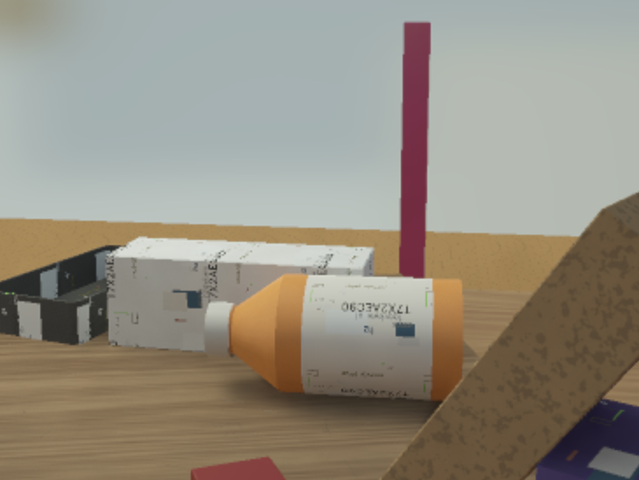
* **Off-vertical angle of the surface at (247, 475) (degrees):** 90
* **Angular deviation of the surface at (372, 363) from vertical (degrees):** 7
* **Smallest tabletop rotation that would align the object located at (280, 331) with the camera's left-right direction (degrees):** 6
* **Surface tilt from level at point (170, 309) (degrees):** 90
